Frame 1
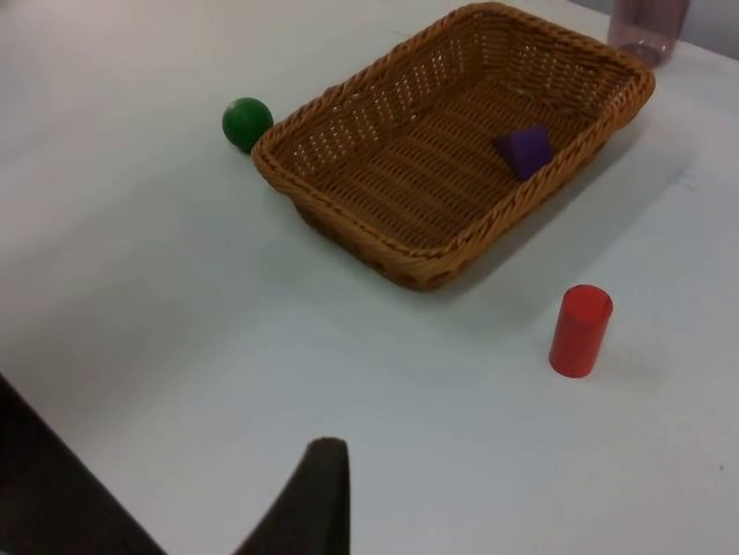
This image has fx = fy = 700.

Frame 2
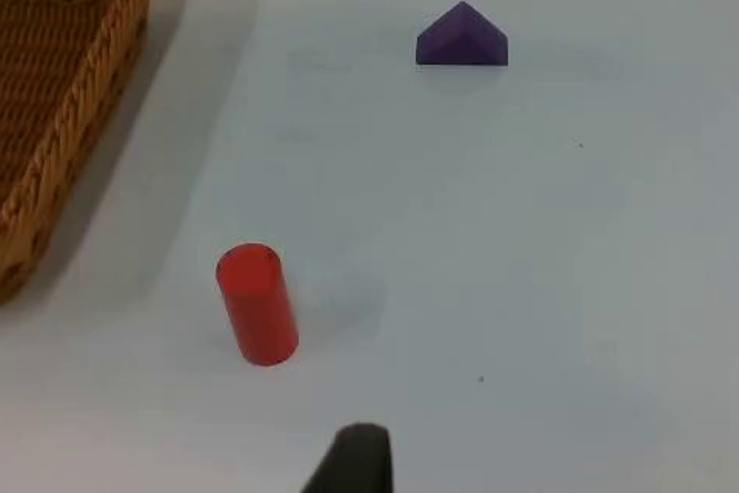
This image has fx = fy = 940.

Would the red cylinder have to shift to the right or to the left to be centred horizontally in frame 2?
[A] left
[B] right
[B]
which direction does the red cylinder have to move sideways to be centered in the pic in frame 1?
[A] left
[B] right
[A]
